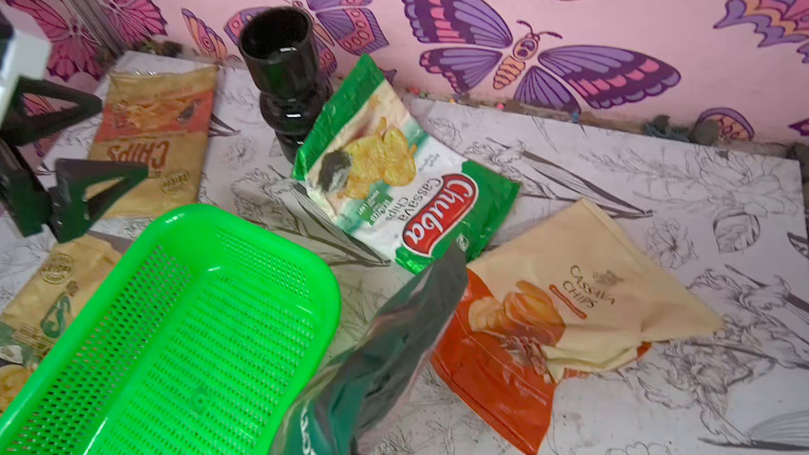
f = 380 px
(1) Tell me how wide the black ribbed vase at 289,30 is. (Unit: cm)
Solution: ~7.8 centimeters
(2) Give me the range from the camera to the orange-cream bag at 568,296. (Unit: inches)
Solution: ~17.6 inches
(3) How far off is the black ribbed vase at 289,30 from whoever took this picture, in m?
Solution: ~0.490 meters
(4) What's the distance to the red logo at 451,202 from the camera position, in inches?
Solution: ~20.1 inches
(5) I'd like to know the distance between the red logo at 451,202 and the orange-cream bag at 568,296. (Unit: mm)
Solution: ~177 millimeters
